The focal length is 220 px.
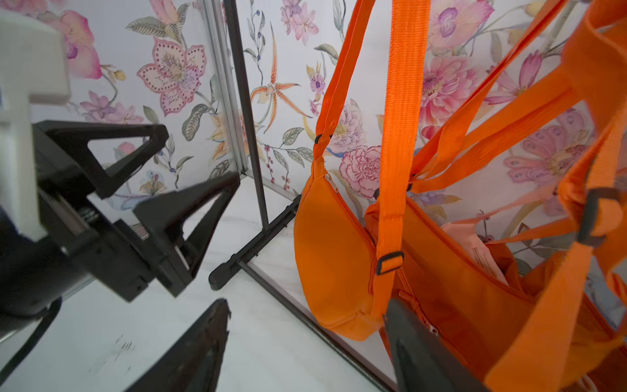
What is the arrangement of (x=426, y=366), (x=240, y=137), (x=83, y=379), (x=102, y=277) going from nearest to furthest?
(x=426, y=366), (x=102, y=277), (x=83, y=379), (x=240, y=137)

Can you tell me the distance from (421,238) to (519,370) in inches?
8.05

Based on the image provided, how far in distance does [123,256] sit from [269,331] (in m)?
0.338

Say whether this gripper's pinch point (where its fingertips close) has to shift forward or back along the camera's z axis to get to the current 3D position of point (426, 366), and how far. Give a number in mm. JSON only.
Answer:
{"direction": "back", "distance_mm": 28}

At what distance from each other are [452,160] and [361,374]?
0.334 metres

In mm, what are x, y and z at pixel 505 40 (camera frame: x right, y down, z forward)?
(261, -179, 285)

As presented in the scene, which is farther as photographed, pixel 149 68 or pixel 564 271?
pixel 149 68

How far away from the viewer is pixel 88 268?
0.379ft

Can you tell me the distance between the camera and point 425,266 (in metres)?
0.340

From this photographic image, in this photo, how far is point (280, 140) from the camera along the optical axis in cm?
61.5

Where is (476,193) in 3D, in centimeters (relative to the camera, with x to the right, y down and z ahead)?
(30.3, 0.9, 38.9)

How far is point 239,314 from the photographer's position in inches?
16.22

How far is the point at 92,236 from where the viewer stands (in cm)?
11.5

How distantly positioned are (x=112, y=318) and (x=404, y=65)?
579 mm

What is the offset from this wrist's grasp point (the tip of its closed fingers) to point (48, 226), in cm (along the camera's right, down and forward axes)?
(-13.1, -3.2, 1.5)

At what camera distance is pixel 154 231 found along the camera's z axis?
0.115 metres

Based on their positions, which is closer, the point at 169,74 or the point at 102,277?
the point at 102,277

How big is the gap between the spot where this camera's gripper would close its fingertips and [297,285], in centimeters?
38.8

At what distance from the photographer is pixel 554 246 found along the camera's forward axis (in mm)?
357

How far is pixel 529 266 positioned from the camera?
393 millimetres

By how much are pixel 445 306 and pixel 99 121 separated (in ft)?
2.228

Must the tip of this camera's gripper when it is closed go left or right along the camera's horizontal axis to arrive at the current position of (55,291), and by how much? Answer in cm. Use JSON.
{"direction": "left", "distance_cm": 13.4}

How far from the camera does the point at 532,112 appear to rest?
17.9 cm

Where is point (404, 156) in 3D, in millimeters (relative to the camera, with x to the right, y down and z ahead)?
(81, -24, 180)

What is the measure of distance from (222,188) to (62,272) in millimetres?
90

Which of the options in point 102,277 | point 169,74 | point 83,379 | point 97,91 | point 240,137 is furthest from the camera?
point 240,137
